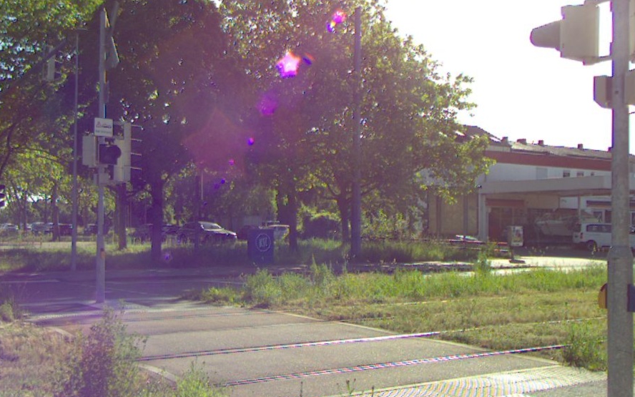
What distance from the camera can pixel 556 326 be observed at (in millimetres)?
10489

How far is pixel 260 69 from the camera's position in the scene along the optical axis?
34.2m

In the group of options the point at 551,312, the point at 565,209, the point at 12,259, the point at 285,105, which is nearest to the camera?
the point at 551,312

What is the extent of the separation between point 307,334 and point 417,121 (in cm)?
3647

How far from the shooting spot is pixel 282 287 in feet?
46.7

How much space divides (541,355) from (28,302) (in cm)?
856

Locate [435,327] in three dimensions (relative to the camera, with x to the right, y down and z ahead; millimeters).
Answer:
(1561, 1704, 10034)

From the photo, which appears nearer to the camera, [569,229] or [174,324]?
[174,324]

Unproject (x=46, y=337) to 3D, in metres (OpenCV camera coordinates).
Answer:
(-3.15, 1.57, 7.80)

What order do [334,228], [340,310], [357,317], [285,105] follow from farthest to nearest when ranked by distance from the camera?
1. [334,228]
2. [285,105]
3. [340,310]
4. [357,317]

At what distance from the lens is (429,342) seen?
8988 mm

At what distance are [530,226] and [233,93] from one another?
34.2m

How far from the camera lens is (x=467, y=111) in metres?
46.9

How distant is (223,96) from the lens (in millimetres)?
27831

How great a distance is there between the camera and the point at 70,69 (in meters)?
30.2

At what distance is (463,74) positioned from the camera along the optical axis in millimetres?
47396

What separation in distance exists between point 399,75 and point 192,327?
1289 inches

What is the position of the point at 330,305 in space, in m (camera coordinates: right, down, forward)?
(0.19, 1.77, 12.28)

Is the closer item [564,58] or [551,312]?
[564,58]

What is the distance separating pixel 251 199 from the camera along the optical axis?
217 feet

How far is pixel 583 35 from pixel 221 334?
17.7 feet

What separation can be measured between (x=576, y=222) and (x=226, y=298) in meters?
44.3

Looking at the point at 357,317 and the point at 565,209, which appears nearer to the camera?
the point at 357,317
